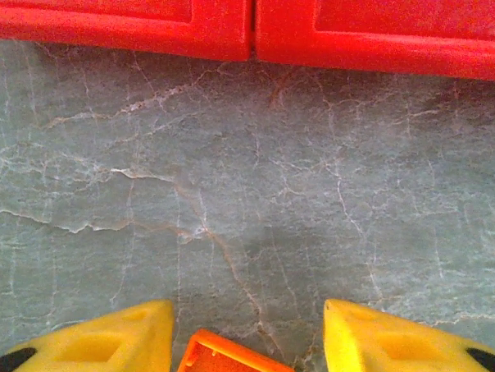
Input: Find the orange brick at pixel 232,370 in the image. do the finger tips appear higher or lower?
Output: Higher
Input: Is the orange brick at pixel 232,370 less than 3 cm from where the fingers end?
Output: Yes
